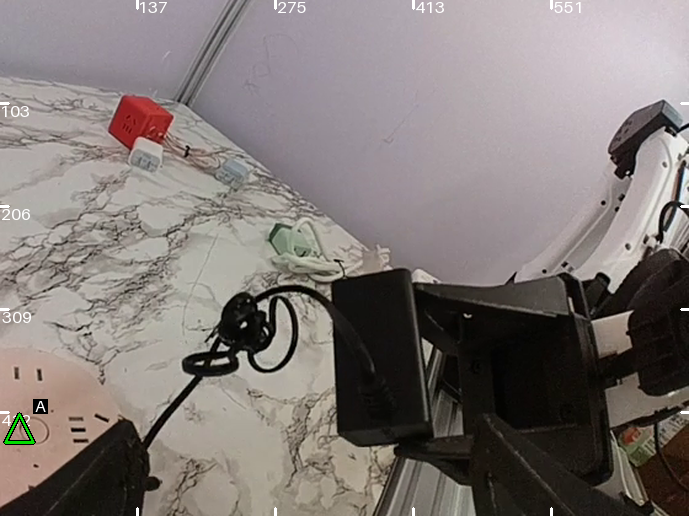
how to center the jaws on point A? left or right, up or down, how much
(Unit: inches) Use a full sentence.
To line the gripper up with point A, it should move 5.2 in left and 2.3 in down.
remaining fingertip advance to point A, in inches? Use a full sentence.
The forward distance from the fingertips along the gripper's axis to point A is 1.3 in.
